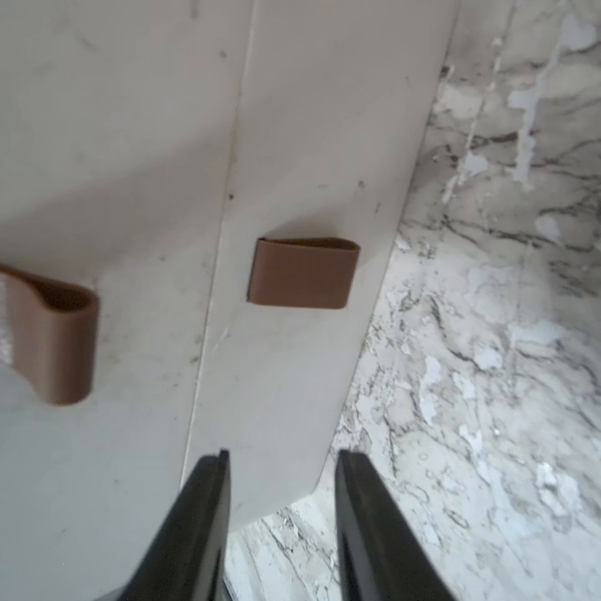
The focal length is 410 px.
Q1. Does the brown handle fit in 0.034 metres of space side to side? Write 1 for yes and 0 for no.
A1. 1

